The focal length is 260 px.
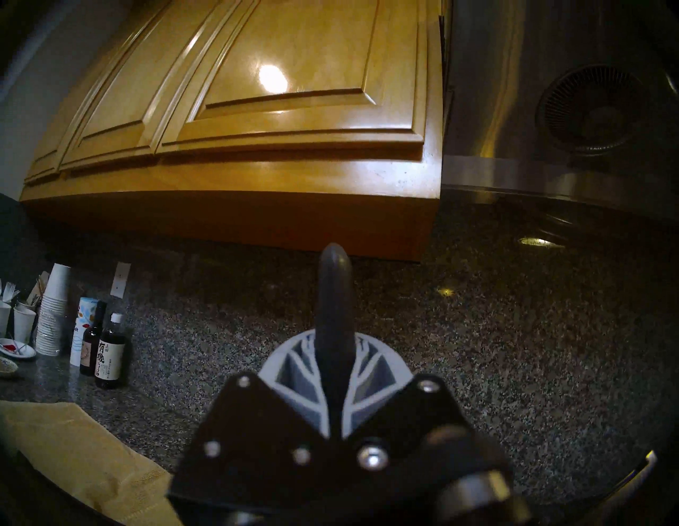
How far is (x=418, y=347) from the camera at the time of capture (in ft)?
1.62

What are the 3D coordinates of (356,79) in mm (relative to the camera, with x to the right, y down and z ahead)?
(29, -239, 317)

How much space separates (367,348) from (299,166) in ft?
0.92

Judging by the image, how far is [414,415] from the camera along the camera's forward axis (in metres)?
0.06

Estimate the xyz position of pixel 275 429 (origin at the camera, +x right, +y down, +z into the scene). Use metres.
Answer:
(-0.015, 0.042, 0.061)

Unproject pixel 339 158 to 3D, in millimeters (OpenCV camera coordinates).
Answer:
(5, -127, 315)

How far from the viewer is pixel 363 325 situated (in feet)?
1.75

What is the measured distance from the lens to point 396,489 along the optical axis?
0.04 metres

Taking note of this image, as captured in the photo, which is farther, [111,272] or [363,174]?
[111,272]

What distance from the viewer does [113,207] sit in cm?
52.1

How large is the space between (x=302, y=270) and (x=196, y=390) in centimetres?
39.3

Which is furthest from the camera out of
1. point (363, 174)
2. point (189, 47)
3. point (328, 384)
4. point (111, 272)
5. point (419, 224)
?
point (111, 272)

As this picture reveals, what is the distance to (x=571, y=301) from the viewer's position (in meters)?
0.44

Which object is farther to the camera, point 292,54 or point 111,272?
point 111,272

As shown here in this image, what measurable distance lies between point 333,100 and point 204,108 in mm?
220

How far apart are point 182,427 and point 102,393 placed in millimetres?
251

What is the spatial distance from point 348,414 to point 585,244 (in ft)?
2.15

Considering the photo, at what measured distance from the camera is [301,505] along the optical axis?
1.65 inches

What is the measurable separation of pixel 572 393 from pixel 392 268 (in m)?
0.44

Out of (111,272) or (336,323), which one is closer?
(336,323)

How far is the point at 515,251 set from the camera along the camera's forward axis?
49.4 centimetres

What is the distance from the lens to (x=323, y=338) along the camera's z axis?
0.10 metres

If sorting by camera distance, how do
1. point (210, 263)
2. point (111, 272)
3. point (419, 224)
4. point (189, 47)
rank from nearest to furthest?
point (419, 224), point (189, 47), point (210, 263), point (111, 272)
